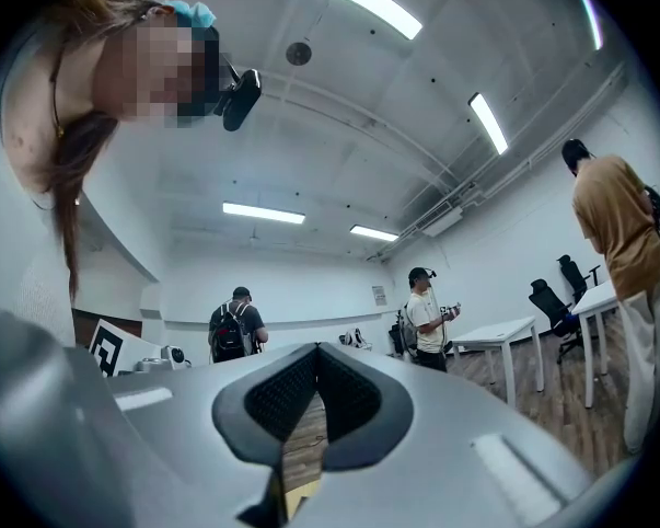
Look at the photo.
I'd like the distance from the camera to the point at <238, 272>.
Close to 287 centimeters.

What is the Euclidean distance between the point at <388, 214> and the point at <238, 272>?
I'd say 328 centimeters.

camera to the point at <338, 182> distance pls
Approximately 251 centimeters.

Say the depth of the point at <371, 264>.
About 441 centimeters from the camera.

So how far away from us is the point at <208, 204> in this picture?
Close to 226 centimeters.

